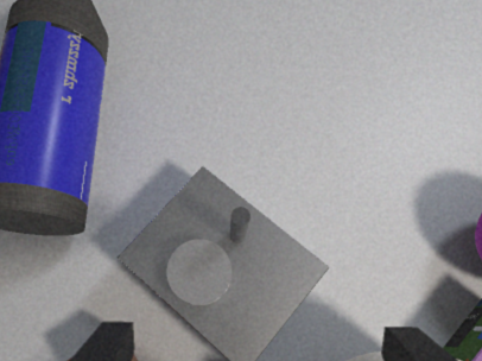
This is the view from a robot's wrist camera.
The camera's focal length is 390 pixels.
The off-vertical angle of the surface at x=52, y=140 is 52°.
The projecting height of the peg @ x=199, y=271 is 0.012 m.
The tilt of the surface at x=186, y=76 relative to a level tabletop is 0°.
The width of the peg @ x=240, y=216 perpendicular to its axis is 0.010 m.
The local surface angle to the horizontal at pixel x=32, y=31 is 0°.
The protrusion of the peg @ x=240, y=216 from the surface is 0.043 m.
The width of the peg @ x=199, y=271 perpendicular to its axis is 0.036 m.
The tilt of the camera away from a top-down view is 21°.
